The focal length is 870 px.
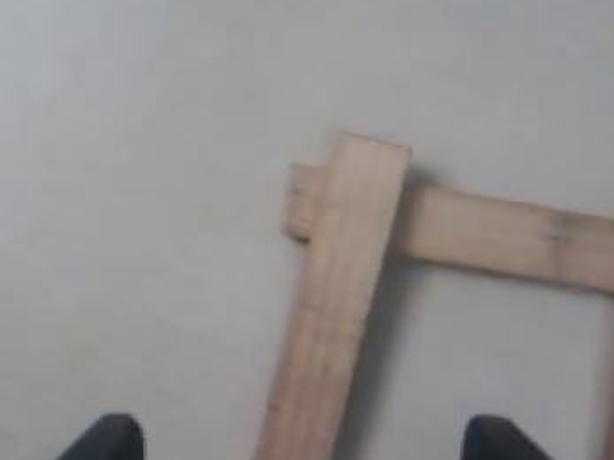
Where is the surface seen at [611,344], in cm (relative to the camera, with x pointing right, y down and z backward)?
(7.3, 2.8, -21.0)

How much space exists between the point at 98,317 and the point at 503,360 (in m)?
0.100

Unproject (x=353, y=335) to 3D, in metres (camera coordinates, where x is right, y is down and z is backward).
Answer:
(0.011, 0.025, -0.202)

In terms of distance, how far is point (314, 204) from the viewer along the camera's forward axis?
0.209m

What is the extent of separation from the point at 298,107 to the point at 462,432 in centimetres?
9.0

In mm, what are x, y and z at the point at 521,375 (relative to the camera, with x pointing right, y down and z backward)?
(51, 35, -208)

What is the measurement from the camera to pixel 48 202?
0.221 meters

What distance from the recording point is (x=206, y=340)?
214 mm

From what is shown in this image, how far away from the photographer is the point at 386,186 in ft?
0.666

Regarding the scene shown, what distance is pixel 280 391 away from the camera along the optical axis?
0.203 meters

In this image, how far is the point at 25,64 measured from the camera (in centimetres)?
22.6

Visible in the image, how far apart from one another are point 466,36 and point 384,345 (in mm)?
80

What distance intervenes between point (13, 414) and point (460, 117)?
0.133 meters

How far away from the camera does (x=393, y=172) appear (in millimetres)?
203

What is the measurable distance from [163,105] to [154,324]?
0.056 meters

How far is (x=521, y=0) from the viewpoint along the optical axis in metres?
0.221

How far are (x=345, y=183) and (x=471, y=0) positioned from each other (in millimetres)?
60

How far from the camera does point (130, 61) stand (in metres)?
0.224
